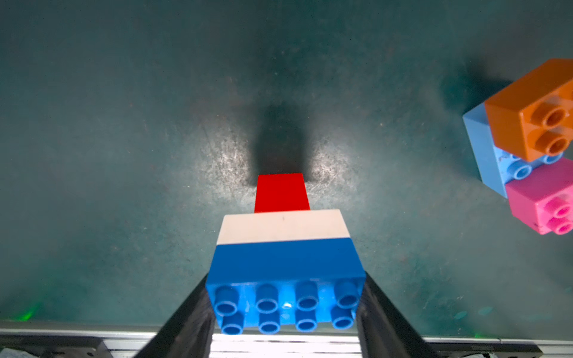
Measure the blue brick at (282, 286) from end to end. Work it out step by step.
Real span ≈ 5.9 cm
Opposite edges: (207, 291), (363, 282)
Apparent span = √((363 - 207)² + (291 - 282)²) = 156 px
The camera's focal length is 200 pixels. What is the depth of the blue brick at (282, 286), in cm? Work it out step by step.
Depth = focal length × real span / apparent span = 200 × 5.9 / 156 = 7.6 cm
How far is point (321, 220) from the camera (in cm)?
9.7
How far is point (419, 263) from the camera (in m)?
0.185
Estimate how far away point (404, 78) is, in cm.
11.0
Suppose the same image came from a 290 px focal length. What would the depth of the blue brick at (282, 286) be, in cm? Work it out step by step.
Depth = focal length × real span / apparent span = 290 × 5.9 / 156 = 11.0 cm
